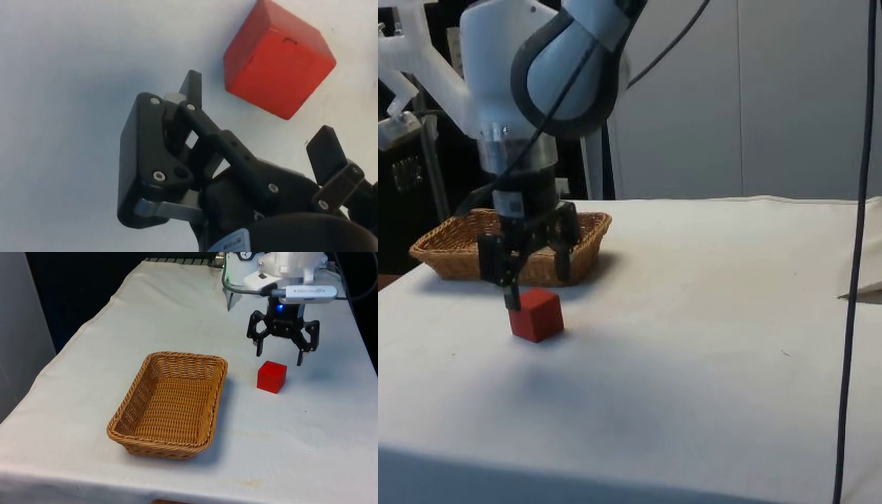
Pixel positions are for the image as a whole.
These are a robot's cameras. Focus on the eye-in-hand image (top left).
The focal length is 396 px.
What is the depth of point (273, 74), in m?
0.241
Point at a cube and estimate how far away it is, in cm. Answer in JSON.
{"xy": [278, 58], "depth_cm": 23.4}
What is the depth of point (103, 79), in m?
0.300
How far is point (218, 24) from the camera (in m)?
0.275
